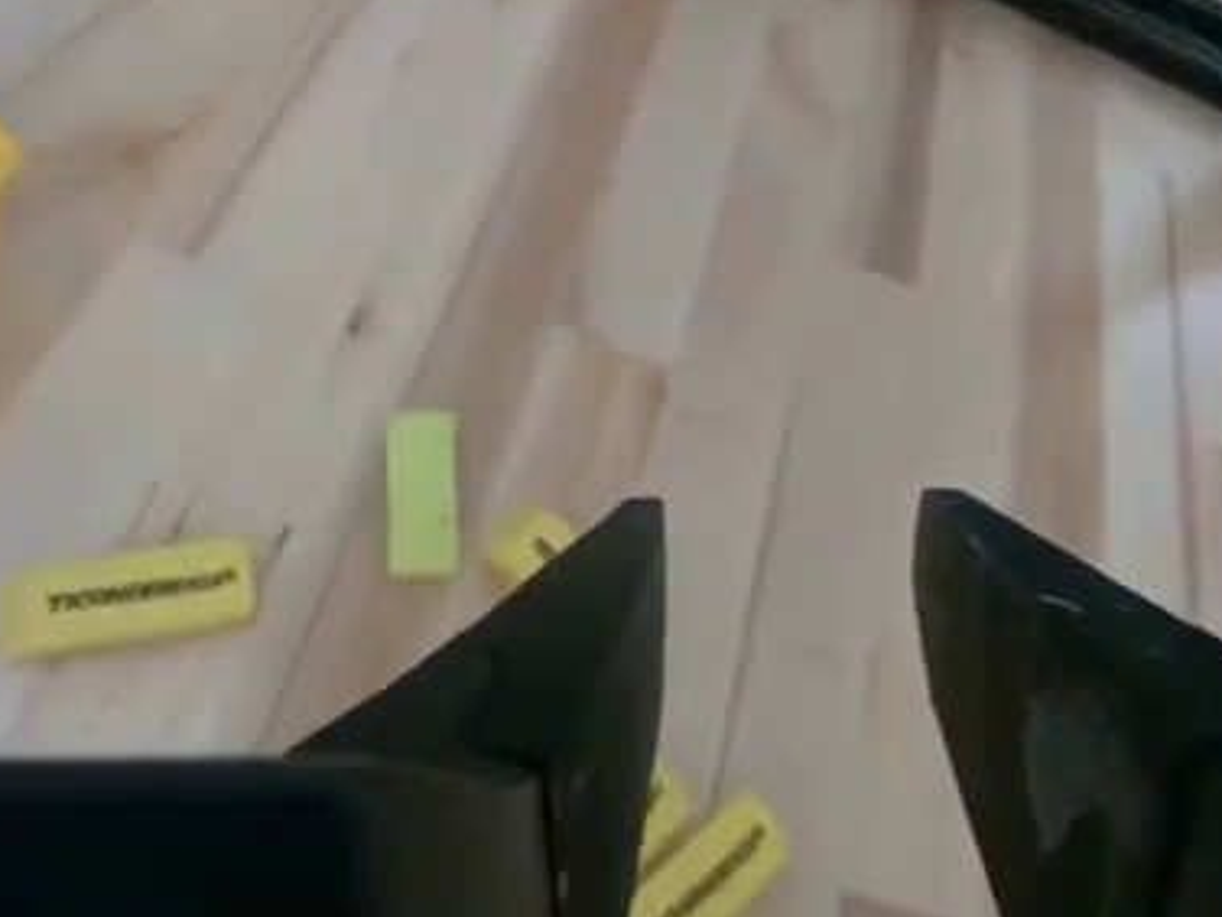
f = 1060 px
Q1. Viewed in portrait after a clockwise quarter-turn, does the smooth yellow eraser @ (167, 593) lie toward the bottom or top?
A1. top

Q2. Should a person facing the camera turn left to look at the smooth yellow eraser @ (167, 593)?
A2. no

